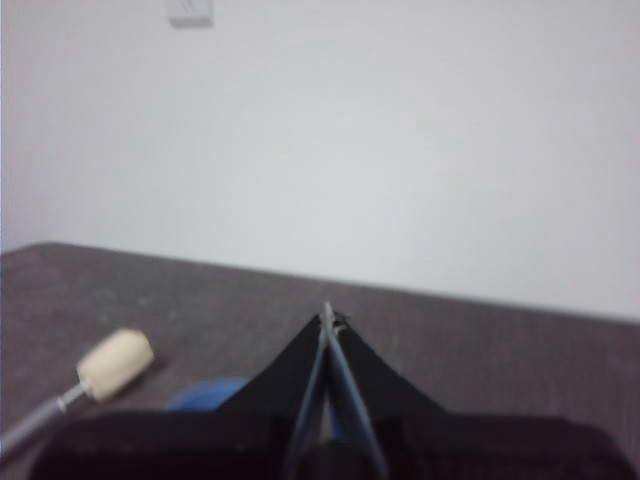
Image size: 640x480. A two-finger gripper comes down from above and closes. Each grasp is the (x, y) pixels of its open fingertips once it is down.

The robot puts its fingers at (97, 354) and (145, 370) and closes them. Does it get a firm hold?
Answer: Yes

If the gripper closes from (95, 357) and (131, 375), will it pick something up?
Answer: Yes

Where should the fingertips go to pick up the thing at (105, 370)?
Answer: [[73, 370], [122, 388]]

